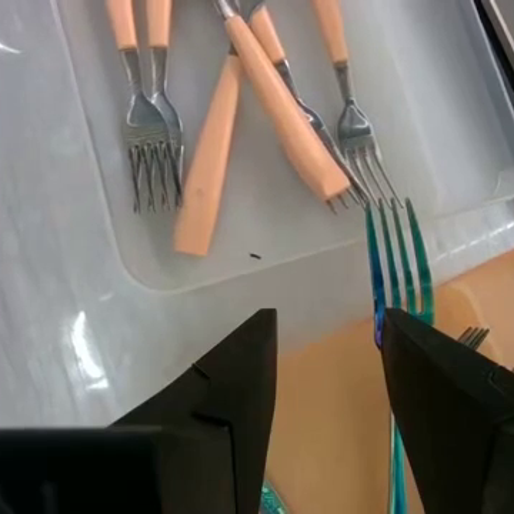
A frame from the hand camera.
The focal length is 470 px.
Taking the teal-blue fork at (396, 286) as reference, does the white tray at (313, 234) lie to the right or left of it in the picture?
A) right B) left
B) left
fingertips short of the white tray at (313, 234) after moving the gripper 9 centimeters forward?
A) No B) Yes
B) Yes
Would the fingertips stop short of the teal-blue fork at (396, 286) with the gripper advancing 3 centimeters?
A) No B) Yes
B) Yes
